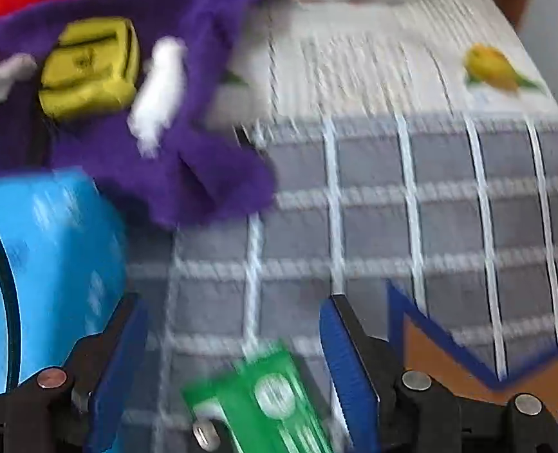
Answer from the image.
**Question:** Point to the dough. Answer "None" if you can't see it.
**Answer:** None

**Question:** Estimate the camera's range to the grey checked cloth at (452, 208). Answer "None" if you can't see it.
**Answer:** 20.2 centimetres

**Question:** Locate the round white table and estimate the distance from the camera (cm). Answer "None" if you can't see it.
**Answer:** None

